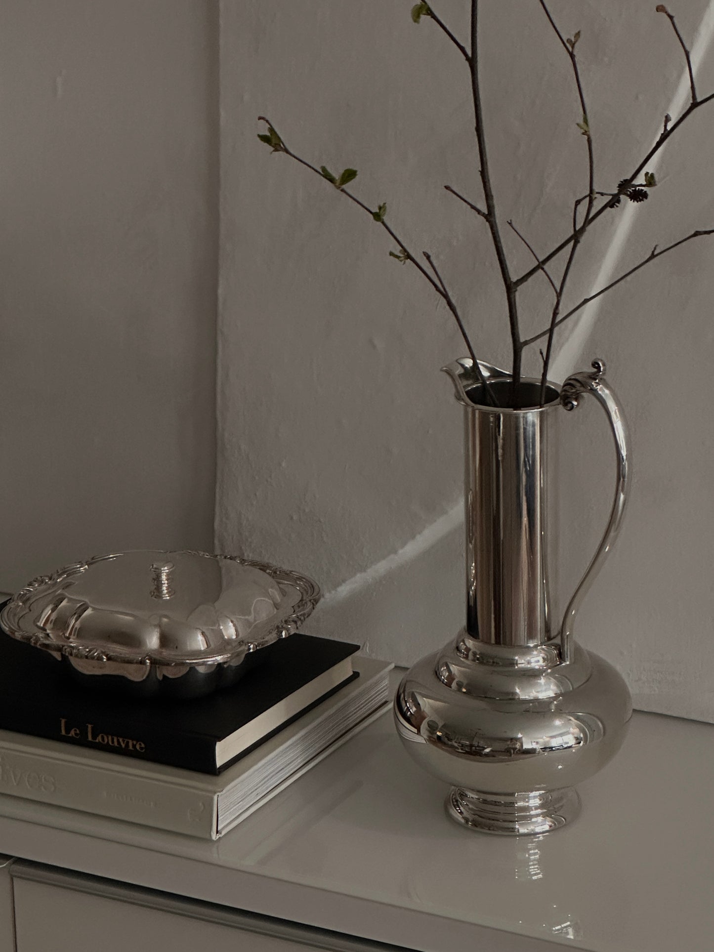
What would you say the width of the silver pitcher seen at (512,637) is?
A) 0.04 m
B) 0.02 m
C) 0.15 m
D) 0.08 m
C)
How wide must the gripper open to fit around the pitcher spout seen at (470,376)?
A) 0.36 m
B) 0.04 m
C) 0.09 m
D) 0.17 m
B)
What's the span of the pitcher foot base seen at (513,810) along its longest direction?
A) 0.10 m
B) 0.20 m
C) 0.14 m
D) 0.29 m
A)
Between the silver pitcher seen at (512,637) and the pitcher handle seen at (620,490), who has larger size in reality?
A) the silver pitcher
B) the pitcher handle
A)
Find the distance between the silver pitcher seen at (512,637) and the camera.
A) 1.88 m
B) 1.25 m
B)
